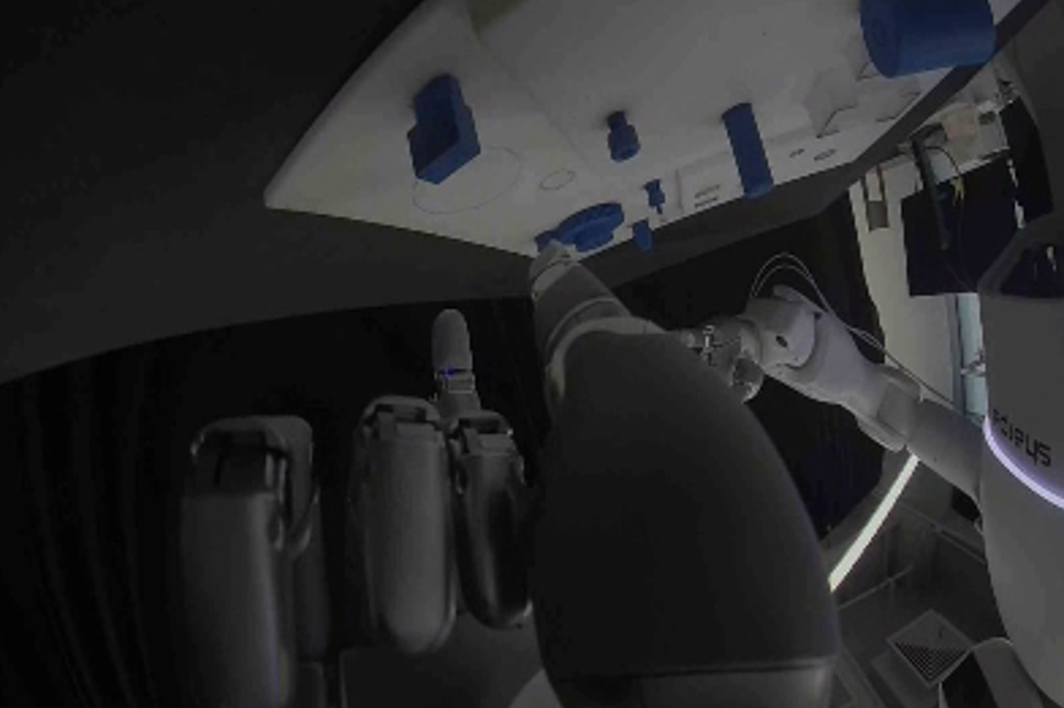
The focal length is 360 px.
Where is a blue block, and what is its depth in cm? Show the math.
Location: (441, 142)
Edges: (431, 81), (450, 174)
Span in the image = √((450 - 431)² + (174 - 81)²) = 95 px
True span ≈ 3.2 cm
Distance from the camera = focal length × true span / span in the image = 360 × 3.2 / 95 = 12.1 cm
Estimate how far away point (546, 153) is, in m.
0.195
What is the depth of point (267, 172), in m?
0.129
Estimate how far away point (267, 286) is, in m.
0.232
